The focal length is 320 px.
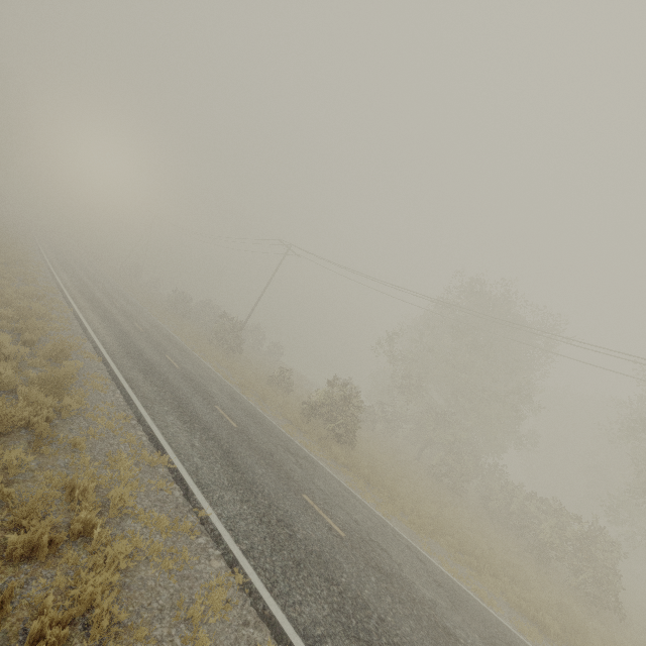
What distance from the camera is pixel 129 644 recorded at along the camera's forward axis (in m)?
4.25

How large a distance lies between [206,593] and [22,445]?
14.1 ft

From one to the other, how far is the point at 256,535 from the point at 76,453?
4.42 metres

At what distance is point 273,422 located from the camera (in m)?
16.5

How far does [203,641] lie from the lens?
4.59 meters

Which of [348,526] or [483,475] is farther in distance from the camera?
[483,475]

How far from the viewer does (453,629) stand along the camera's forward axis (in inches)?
297

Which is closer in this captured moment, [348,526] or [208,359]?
[348,526]

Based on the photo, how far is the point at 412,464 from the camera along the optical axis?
23453 mm

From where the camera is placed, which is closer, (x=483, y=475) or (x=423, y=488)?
(x=423, y=488)

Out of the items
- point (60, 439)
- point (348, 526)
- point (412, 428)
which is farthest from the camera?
point (412, 428)

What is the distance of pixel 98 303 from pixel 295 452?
58.0 ft

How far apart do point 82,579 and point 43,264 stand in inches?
1170

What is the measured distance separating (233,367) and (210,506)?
18.3 m

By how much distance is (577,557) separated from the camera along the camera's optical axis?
49.4ft

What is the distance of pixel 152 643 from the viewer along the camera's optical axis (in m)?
4.38

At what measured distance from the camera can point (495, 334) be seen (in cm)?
2223

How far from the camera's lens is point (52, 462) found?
6582 mm

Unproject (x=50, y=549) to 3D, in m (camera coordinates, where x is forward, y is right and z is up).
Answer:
(4.86, -4.09, -3.41)

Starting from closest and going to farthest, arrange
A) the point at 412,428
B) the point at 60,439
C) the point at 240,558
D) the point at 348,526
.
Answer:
1. the point at 240,558
2. the point at 60,439
3. the point at 348,526
4. the point at 412,428

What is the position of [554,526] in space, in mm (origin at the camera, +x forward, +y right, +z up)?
(15969, 11453, -10055)

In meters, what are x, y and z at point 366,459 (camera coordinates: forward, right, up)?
(18.72, 2.54, -7.93)
